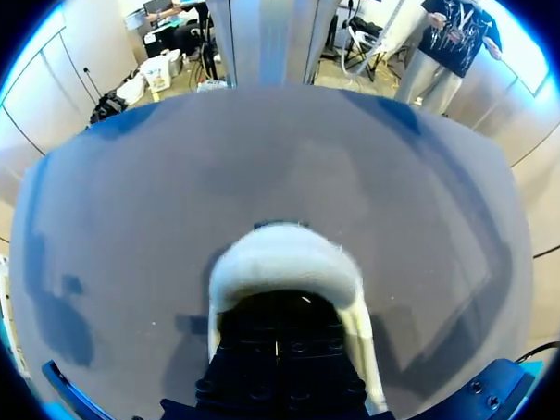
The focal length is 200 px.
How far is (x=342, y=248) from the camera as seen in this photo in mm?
168

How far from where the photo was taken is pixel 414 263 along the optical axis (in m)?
0.165

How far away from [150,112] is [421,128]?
43.9 centimetres

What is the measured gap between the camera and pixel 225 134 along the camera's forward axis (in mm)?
209

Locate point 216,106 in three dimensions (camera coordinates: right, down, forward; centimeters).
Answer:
(-8.6, -13.9, 22.8)

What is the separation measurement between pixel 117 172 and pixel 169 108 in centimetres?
11.9

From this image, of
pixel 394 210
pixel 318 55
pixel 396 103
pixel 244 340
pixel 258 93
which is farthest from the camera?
pixel 318 55

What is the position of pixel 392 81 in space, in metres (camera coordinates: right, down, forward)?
(1.341, -1.548, 1.678)

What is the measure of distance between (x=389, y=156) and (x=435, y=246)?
0.124 metres

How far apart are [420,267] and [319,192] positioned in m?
0.138

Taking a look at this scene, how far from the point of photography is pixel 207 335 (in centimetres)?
13.3

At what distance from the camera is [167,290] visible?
14.5 cm

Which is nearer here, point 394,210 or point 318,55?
point 394,210

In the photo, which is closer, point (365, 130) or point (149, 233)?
point (149, 233)

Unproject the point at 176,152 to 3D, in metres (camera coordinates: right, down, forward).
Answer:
(-0.120, -0.068, 0.198)

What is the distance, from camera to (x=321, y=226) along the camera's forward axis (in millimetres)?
175

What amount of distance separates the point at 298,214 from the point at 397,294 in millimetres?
127

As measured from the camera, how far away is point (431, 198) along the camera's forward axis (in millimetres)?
196

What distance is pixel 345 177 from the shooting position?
19.6 cm

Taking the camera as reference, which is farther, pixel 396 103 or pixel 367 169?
pixel 396 103

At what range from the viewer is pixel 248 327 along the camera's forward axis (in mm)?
72

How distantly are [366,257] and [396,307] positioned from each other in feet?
0.206

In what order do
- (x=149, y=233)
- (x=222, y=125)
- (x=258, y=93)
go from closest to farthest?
1. (x=149, y=233)
2. (x=222, y=125)
3. (x=258, y=93)
